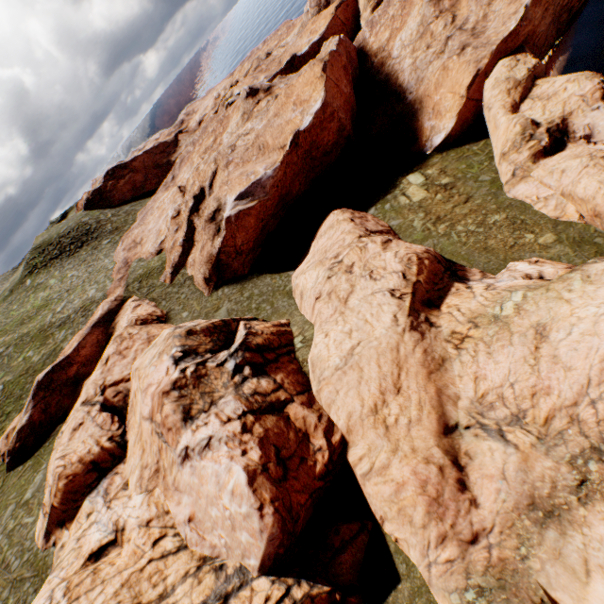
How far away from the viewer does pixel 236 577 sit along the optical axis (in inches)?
508

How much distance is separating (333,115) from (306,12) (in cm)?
5897

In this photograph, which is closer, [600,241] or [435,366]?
[435,366]

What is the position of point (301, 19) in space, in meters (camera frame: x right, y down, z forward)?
(-0.12, -69.84, 74.62)

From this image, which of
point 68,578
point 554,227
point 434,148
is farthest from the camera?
point 434,148

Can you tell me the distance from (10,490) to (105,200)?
54363 millimetres

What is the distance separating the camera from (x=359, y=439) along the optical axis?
49.3 ft

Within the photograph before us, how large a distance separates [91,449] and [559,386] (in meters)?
26.0

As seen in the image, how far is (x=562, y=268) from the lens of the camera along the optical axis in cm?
1678

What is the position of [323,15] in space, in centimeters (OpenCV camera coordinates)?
(384, -5178, 5459)

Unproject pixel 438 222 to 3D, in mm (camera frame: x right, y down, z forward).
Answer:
(11007, -6437, 24375)

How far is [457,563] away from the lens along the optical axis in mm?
11336

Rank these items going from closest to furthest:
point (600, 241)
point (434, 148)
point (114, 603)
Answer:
point (114, 603) → point (600, 241) → point (434, 148)

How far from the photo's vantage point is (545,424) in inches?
458

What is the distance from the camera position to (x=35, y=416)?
1062 inches

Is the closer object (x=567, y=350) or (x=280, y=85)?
(x=567, y=350)

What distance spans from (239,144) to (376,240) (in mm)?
26582

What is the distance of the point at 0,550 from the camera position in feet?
65.1

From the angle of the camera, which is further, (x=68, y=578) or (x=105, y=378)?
(x=105, y=378)

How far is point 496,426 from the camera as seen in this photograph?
41.8 ft

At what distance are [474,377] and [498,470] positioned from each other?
12.7ft

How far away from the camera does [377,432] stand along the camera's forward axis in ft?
47.3

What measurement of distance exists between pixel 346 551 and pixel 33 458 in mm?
27597
